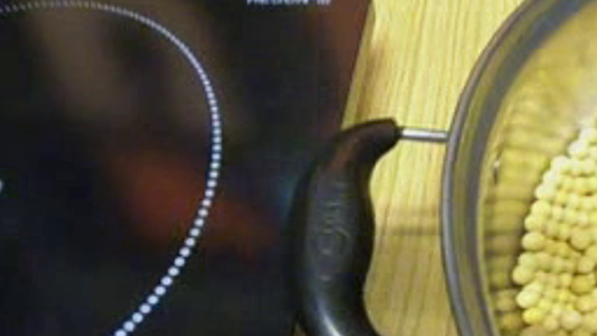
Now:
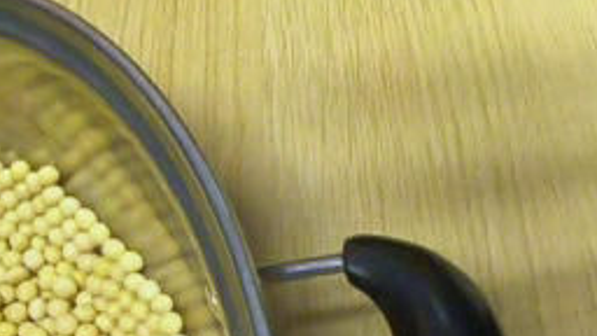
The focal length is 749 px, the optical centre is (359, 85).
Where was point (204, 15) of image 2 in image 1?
out of view
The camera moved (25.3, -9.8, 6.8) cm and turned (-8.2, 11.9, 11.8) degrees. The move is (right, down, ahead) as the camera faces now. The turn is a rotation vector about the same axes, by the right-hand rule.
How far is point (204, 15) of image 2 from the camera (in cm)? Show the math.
Same point in image 1: out of view, so can't triangulate
Depth by eye ≈ 25.7 cm
